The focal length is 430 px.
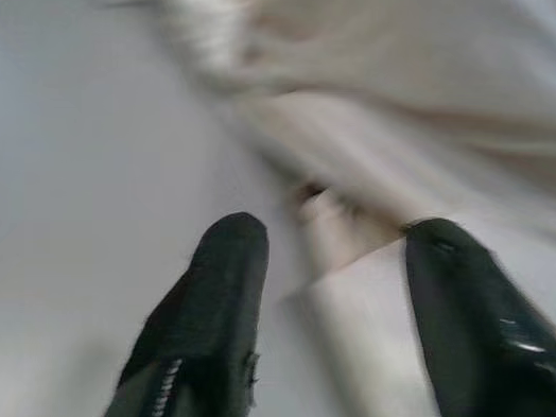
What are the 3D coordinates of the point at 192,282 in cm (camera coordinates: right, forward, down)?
(-1.4, 7.1, 1.2)

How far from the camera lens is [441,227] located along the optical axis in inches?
3.27

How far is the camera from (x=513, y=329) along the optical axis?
61 millimetres

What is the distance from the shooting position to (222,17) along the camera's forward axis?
419 millimetres

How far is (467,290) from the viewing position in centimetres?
6.8

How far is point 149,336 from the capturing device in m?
0.064

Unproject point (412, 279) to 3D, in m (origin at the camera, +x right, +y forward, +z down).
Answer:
(0.030, 0.093, 0.016)

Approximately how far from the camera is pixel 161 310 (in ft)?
0.223

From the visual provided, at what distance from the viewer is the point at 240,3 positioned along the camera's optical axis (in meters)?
0.427

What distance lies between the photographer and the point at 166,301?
0.228 feet

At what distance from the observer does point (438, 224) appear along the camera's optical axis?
85 mm

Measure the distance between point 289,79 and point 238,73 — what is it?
50 millimetres

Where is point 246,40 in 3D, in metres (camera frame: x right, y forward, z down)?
(-0.028, 0.372, -0.147)
